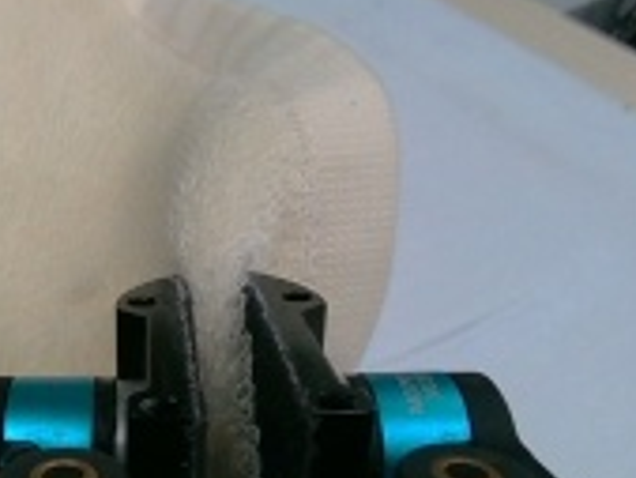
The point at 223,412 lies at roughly 10 centimeters from the camera.
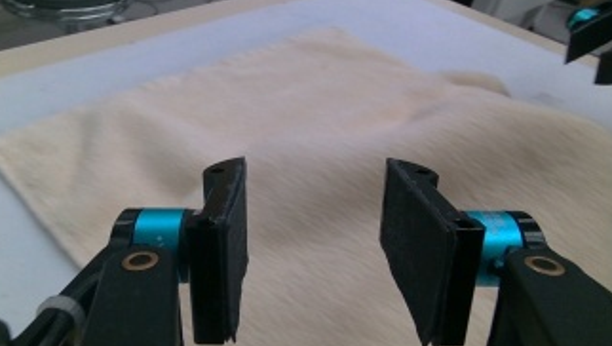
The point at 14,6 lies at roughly 91 centimeters from the camera.
